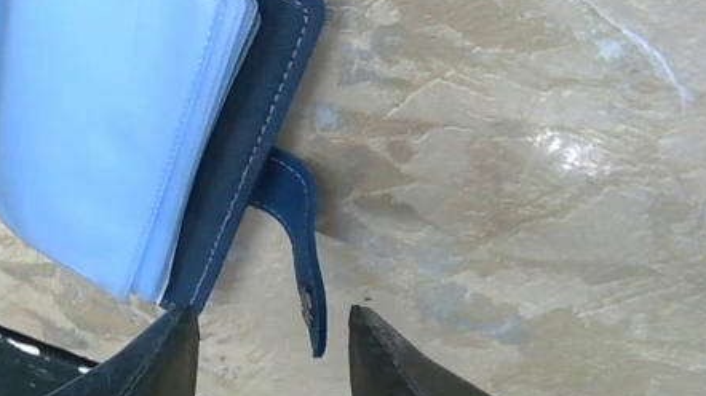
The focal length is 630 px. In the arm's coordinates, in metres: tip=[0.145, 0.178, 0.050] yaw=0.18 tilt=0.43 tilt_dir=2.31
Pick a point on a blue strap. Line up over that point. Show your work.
Blue strap: at (285, 195)
Spot straight below the gripper: (298, 257)
Error right in the picture ≈ -0.005 m
Error up in the picture ≈ 0.015 m
Picture right, in the arm's axes = (cos(yaw), sin(yaw)) = (cos(0.18), sin(0.18)) = (0.984, 0.179)
Picture up, in the arm's axes = (-sin(yaw), cos(yaw)) = (-0.179, 0.984)
Move = error right * picture right + error up * picture up = -0.005 * (0.984, 0.179) + 0.015 * (-0.179, 0.984) = (-0.008, 0.014) m
Goal = tip + move = (0.145, 0.178) + (-0.008, 0.014) = (0.137, 0.192) m
Distance to move = sqrt((-0.008)^2 + 0.014^2) = 0.016 m
Lined up already (within 0.02 m)? 0.016 < 0.02, so yes
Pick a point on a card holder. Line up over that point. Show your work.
Card holder: at (195, 168)
Spot straight below the gripper: (298, 257)
Error right in the picture ≈ -0.027 m
Error up in the picture ≈ 0.026 m
Picture right, in the arm's axes = (cos(yaw), sin(yaw)) = (cos(0.18), sin(0.18)) = (0.984, 0.179)
Picture up, in the arm's axes = (-sin(yaw), cos(yaw)) = (-0.179, 0.984)
Move = error right * picture right + error up * picture up = -0.027 * (0.984, 0.179) + 0.026 * (-0.179, 0.984) = (-0.031, 0.021) m
Goal = tip + move = (0.145, 0.178) + (-0.031, 0.021) = (0.114, 0.199) m
Distance to move = sqrt((-0.031)^2 + 0.021^2) = 0.037 m
Lined up already (within 0.02 m)? 0.037 >= 0.02, so no
